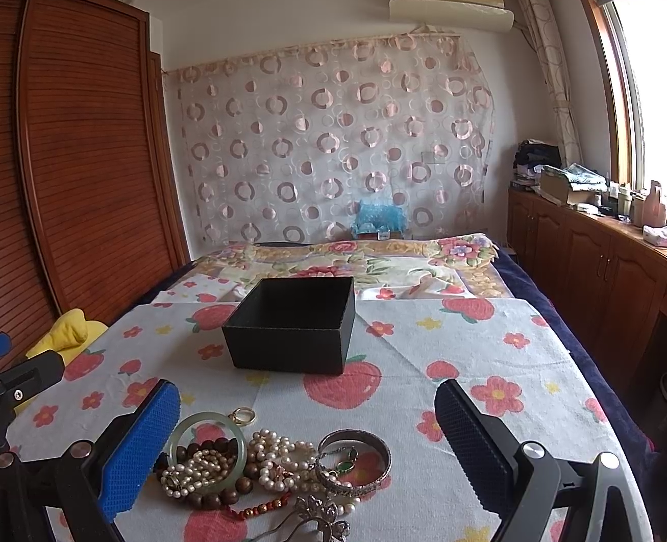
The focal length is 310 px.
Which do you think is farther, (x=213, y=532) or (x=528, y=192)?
(x=528, y=192)

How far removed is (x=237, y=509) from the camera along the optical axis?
0.172 meters

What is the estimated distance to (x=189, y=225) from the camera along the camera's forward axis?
232.3 centimetres

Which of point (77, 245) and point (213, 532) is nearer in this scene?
point (213, 532)

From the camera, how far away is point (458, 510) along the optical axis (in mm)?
160

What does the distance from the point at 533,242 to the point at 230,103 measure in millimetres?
2258

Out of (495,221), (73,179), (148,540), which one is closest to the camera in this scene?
(148,540)

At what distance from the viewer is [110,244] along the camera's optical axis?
971 millimetres

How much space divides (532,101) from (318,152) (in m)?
1.677

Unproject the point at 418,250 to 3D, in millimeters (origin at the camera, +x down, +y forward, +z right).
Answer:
(-97, 1428, 394)

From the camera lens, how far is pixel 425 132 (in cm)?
194.0

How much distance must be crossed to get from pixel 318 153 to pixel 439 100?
0.934 meters

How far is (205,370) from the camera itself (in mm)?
332

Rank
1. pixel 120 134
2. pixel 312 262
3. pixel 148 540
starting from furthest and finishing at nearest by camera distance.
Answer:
pixel 312 262
pixel 120 134
pixel 148 540

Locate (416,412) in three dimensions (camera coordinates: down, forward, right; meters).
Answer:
(0.125, 0.256, 0.077)

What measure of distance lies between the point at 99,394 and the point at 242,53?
237.4 cm

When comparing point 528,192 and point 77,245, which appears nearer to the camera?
point 77,245

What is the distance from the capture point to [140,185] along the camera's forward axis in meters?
1.143

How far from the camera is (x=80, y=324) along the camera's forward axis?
553 mm

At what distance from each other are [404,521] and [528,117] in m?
2.511

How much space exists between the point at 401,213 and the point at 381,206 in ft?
0.515

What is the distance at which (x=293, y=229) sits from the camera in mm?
2282

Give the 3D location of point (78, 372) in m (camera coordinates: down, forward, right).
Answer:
(0.139, 0.323, -0.365)
